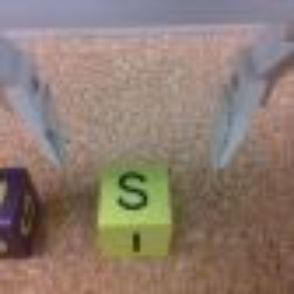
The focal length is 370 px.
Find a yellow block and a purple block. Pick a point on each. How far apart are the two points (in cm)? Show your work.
Yellow block: at (134, 211), depth ≈ 17.1 cm
Purple block: at (19, 197), depth ≈ 17.5 cm
Gap in the image plane ≈ 5.5 cm
Depth gap = 17.5 - 17.1 = 0.4 cm
Total distance = √(gap in the image plane² + depth gap²) = √(5.5² + 0.4²) = 5.5 cm
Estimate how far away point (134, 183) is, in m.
0.180
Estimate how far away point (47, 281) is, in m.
0.184
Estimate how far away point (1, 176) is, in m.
0.181
